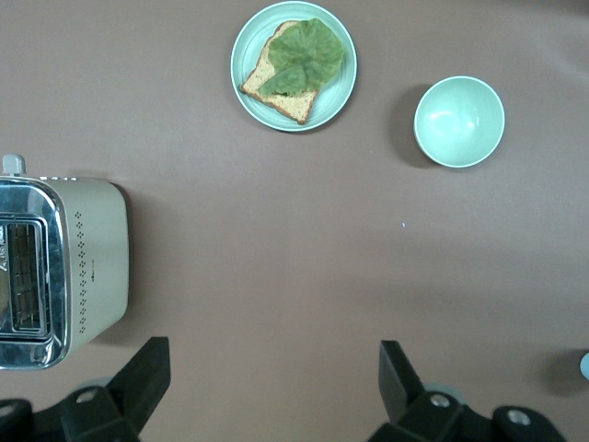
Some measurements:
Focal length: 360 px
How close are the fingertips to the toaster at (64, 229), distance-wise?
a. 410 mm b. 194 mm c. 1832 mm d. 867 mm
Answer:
a
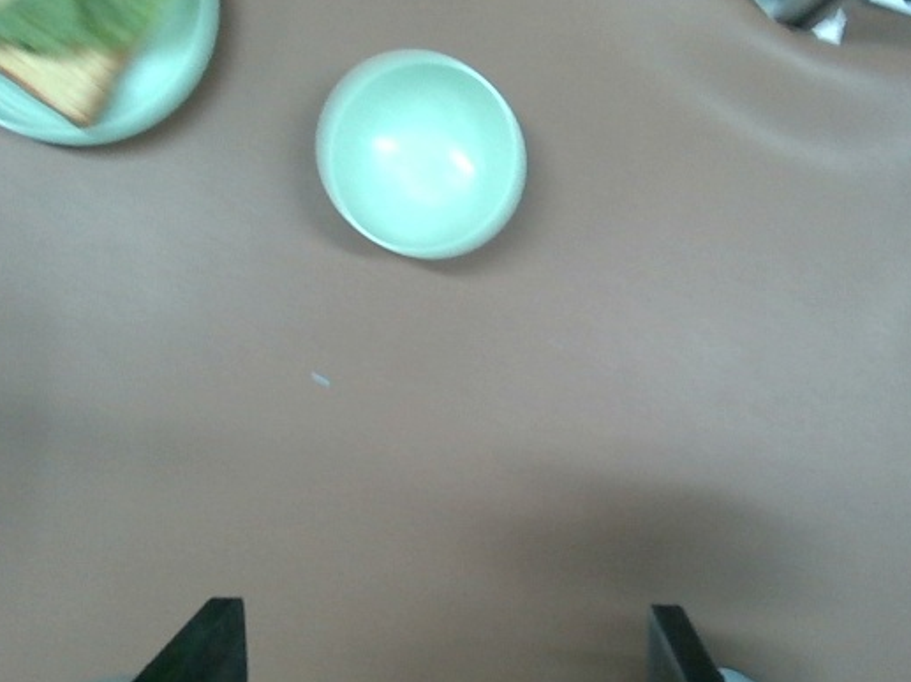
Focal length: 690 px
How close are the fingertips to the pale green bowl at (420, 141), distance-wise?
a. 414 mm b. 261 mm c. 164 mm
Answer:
a
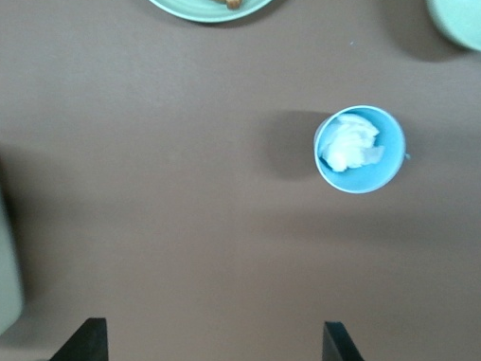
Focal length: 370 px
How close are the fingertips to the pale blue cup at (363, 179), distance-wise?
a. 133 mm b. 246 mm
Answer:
b
